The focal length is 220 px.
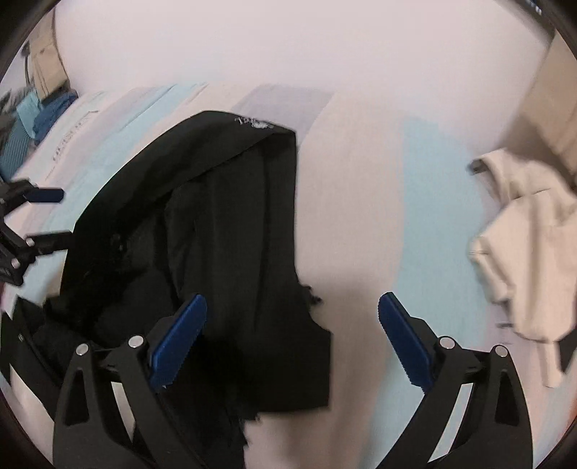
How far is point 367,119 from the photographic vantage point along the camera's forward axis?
1.057ft

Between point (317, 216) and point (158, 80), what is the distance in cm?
64.9

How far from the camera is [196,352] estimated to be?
0.14 metres

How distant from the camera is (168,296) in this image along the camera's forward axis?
0.540ft

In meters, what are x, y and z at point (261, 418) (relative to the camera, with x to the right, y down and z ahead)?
(-0.025, 0.152, 0.136)

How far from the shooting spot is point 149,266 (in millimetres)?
174

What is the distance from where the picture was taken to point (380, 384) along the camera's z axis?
0.16 meters

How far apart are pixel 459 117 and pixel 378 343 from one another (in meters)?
0.48

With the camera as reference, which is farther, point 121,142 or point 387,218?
point 121,142

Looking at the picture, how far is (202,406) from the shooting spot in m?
0.12

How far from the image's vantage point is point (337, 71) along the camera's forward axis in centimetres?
37.3

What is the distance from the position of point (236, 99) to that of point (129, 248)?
32.7 cm

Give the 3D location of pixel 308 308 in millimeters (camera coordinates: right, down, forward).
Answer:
(13, 62, 178)

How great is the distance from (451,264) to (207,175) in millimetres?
294

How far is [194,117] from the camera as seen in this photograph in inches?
8.46

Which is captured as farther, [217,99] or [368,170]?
[217,99]

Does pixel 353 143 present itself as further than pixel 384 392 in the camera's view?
Yes
